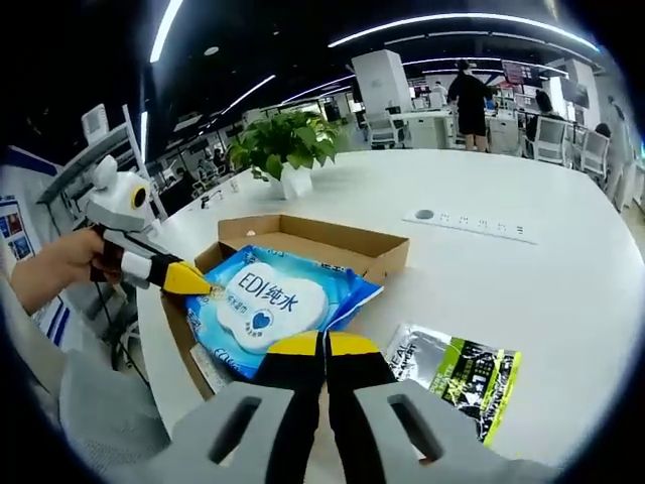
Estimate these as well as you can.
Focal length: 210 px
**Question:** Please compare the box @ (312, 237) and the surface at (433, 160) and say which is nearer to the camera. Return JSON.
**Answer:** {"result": "box @ (312, 237)"}

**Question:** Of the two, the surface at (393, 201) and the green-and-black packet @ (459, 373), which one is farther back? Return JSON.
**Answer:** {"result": "surface at (393, 201)"}

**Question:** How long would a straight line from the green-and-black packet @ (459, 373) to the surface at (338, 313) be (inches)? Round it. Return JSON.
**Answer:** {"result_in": 6}

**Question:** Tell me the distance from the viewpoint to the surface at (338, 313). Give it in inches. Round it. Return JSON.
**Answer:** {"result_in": 5}

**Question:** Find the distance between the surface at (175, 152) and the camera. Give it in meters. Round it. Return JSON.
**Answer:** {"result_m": 4.89}

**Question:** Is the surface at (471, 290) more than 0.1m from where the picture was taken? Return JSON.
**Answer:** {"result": true}

